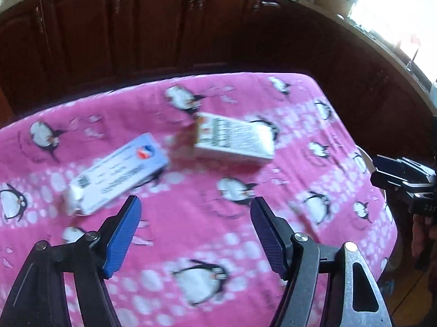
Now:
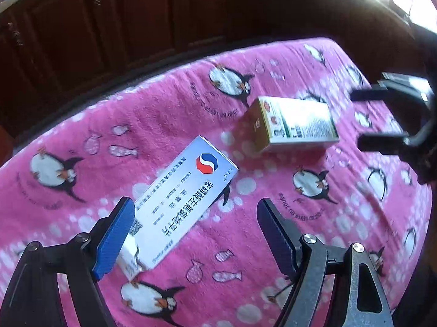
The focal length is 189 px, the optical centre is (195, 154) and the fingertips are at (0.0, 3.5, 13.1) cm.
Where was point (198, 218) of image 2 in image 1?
[129, 187]
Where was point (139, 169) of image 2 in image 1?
[100, 148]
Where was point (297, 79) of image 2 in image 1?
[250, 104]
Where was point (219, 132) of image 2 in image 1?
[164, 134]
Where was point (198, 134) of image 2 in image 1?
[146, 132]
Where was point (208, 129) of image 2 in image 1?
[156, 131]
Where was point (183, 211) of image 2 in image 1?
[119, 180]
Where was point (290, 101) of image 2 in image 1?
[233, 120]
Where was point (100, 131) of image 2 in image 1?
[82, 116]
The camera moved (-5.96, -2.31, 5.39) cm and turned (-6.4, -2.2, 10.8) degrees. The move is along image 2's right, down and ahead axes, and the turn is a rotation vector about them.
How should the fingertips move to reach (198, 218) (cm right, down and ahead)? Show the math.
Match in image 1: (129, 187)
Lens distortion: too large to triangulate
Depth ≈ 13.9 cm
Right of the camera ≈ 0.2 cm
Down from the camera ≈ 4.9 cm
Offset = (right, down, depth) - fingertips = (0.2, 4.9, 13.9) - (0.0, 3.5, 13.1) = (0.2, 1.4, 0.8) cm
Between the fingers? maybe
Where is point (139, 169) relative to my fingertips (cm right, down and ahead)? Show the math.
Match in image 1: (100, 148)
Lens distortion: too large to triangulate
Depth ≈ 16.0 cm
Right of the camera ≈ -5.0 cm
Down from the camera ≈ 1.4 cm
Offset = (right, down, depth) - fingertips = (-5.0, 1.4, 16.0) - (0.0, 3.5, 13.1) = (-5.0, -2.1, 2.9) cm
Between the fingers? no
